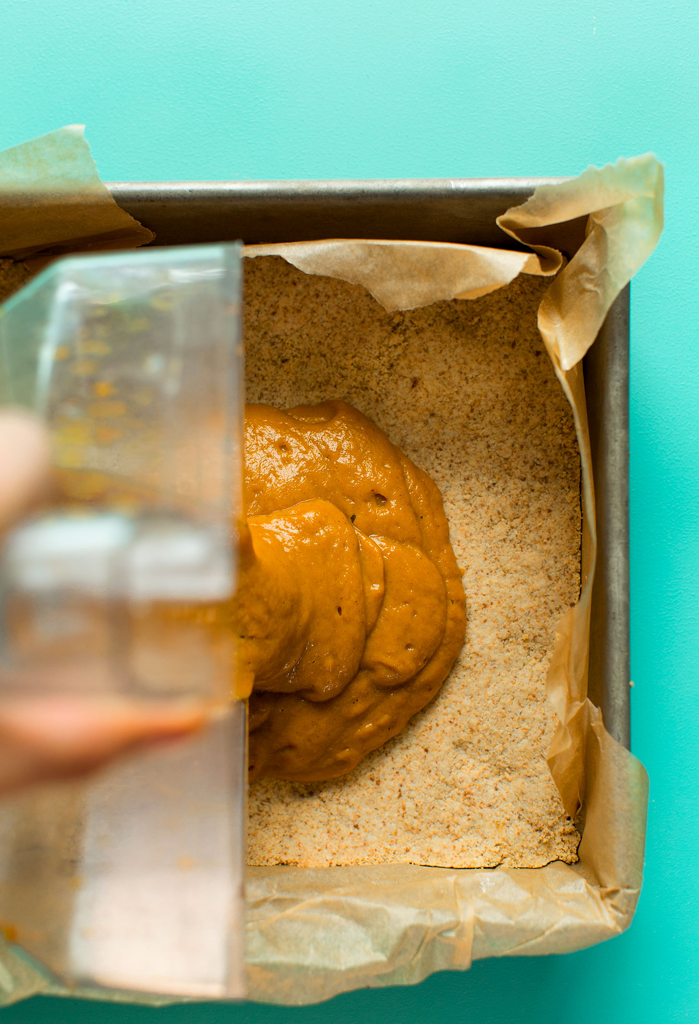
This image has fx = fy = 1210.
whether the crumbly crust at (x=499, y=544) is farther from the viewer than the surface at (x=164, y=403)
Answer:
yes
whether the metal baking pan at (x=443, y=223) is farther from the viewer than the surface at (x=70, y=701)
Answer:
yes
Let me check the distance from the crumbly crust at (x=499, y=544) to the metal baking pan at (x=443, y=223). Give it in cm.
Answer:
10.0 centimeters
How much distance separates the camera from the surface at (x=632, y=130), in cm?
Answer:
39.1 centimeters
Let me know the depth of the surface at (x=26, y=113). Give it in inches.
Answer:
15.6 inches
